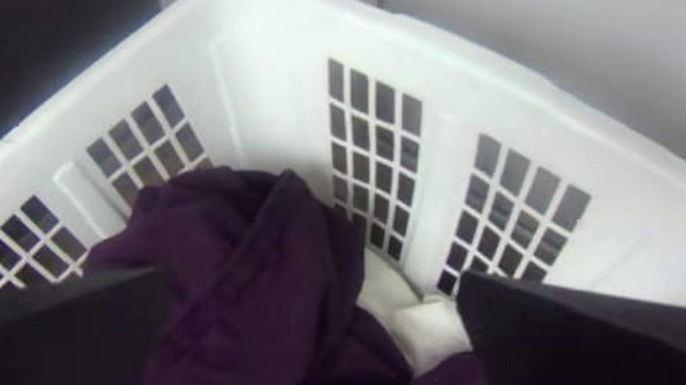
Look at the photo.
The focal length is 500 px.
Find the distance between the purple garment @ (257, 378) and the camera. (Unit: inches)
=> 10.9 inches
what is distance of the spot at (423, 128) to the camera
(Unit: inches)
=> 13.5 inches
Report the depth value at the spot at (163, 188). (Unit: inches)
=> 14.6 inches
hey which is further back, the spot at (118, 119) or the spot at (612, 378)
=> the spot at (118, 119)
What's the depth of the spot at (608, 305) in this frame? (Unit: inches)
=> 2.7 inches
